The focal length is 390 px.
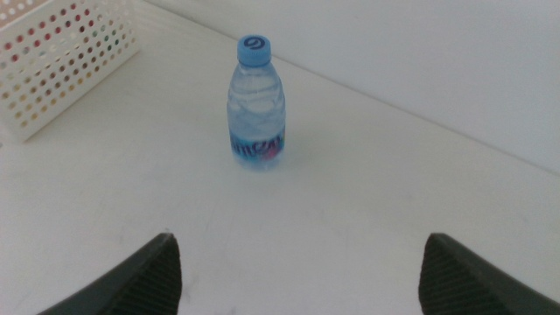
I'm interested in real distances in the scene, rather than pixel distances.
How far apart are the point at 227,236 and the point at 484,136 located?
36.3 cm

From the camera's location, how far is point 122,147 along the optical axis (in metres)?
0.492

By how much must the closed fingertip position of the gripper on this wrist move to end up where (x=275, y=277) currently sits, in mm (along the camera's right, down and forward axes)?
(-6, 86, 276)

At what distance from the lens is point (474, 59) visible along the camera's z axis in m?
0.462

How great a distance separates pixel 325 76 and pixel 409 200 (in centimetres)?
24.2

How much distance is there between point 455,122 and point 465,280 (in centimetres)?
49.4

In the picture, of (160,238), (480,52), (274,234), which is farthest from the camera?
(480,52)

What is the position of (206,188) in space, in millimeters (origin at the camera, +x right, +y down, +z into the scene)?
(-78, 34, 459)

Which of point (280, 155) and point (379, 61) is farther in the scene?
point (379, 61)

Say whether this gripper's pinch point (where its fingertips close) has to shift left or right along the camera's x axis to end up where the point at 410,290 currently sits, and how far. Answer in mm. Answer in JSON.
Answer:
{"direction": "right", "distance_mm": 128}

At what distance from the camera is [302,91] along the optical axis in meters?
0.570

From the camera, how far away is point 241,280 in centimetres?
39.2

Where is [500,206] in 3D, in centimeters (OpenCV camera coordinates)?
(26.2, 5.5, 45.9)

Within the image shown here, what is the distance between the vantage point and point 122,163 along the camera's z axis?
1.566 ft

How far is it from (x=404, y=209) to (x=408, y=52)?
0.657ft

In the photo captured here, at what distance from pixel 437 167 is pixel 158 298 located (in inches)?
17.93

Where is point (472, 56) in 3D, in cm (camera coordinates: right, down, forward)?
(23.1, -12.0, 46.1)

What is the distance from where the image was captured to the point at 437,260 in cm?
10.6

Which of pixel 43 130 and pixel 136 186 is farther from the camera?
pixel 43 130

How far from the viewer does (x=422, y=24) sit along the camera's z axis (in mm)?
469

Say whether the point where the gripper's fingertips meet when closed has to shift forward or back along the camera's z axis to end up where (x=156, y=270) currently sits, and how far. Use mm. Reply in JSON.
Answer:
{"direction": "back", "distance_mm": 19}

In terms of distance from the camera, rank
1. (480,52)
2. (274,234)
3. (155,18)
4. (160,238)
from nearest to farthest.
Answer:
1. (160,238)
2. (274,234)
3. (480,52)
4. (155,18)

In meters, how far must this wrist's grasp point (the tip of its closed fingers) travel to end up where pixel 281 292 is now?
0.285

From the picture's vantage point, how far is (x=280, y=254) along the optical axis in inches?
16.18

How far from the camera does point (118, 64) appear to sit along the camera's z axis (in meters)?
0.587

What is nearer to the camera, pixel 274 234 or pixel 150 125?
pixel 274 234

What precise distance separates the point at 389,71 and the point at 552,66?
0.183 m
